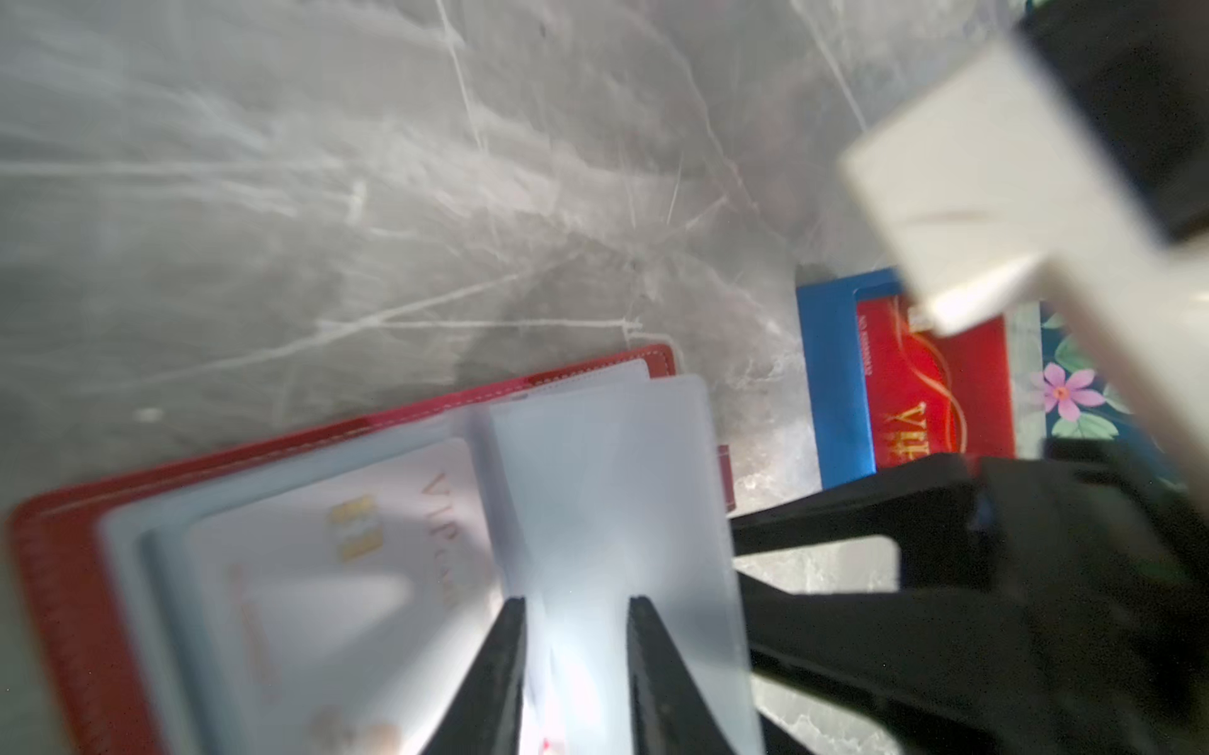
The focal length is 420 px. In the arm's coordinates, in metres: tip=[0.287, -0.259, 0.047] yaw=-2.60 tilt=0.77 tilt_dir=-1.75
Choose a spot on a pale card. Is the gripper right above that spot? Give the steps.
Pale card: at (340, 587)
Going straight down, the gripper lands at: (529, 586)
Gap right in the image ≈ -0.045 m
Gap up in the image ≈ 0.009 m
Image right, in the arm's axes = (cos(yaw), sin(yaw)) = (cos(-2.60), sin(-2.60)) = (-0.857, -0.516)
Image up, in the arm's axes = (-sin(yaw), cos(yaw)) = (0.516, -0.857)
Move = gap right × image right + gap up × image up = -0.045 × (-0.857, -0.516) + 0.009 × (0.516, -0.857) = (0.043, 0.016) m
New position = tip + move = (0.287, -0.259) + (0.043, 0.016) = (0.330, -0.243) m
Length of the move = √(0.043² + 0.016²) = 0.046 m
Lined up (within 0.02 m)? 0.046 ≥ 0.02, so no
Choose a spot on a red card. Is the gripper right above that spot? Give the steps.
Red card: at (936, 393)
Going straight down, the gripper lands at: (529, 586)
Gap right in the image ≈ 0.189 m
Gap up in the image ≈ 0.053 m
Image right, in the arm's axes = (cos(yaw), sin(yaw)) = (cos(-2.60), sin(-2.60)) = (-0.857, -0.516)
Image up, in the arm's axes = (-sin(yaw), cos(yaw)) = (0.516, -0.857)
Move = gap right × image right + gap up × image up = 0.189 × (-0.857, -0.516) + 0.053 × (0.516, -0.857) = (-0.135, -0.143) m
New position = tip + move = (0.287, -0.259) + (-0.135, -0.143) = (0.152, -0.402) m
Length of the move = √((-0.135)² + (-0.143)²) = 0.197 m
Lined up (within 0.02 m)? 0.197 ≥ 0.02, so no
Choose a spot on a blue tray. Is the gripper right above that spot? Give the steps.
Blue tray: at (830, 379)
Going straight down, the gripper lands at: (529, 586)
Gap right in the image ≈ 0.160 m
Gap up in the image ≈ 0.060 m
Image right, in the arm's axes = (cos(yaw), sin(yaw)) = (cos(-2.60), sin(-2.60)) = (-0.857, -0.516)
Image up, in the arm's axes = (-sin(yaw), cos(yaw)) = (0.516, -0.857)
Move = gap right × image right + gap up × image up = 0.160 × (-0.857, -0.516) + 0.060 × (0.516, -0.857) = (-0.106, -0.134) m
New position = tip + move = (0.287, -0.259) + (-0.106, -0.134) = (0.181, -0.393) m
Length of the move = √((-0.106)² + (-0.134)²) = 0.171 m
Lined up (within 0.02 m)? 0.171 ≥ 0.02, so no
